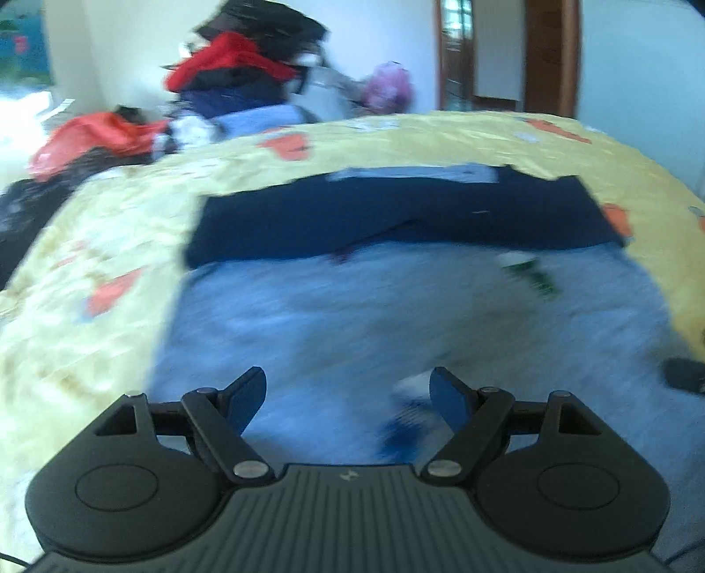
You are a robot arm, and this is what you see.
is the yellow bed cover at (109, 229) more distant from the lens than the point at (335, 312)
Yep.
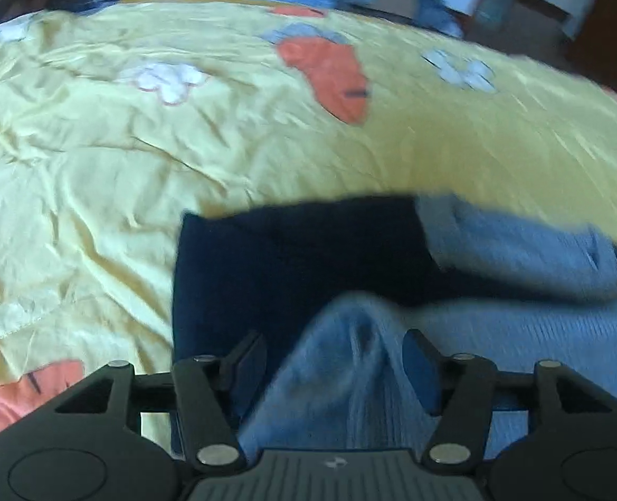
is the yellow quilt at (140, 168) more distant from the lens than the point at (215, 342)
Yep.
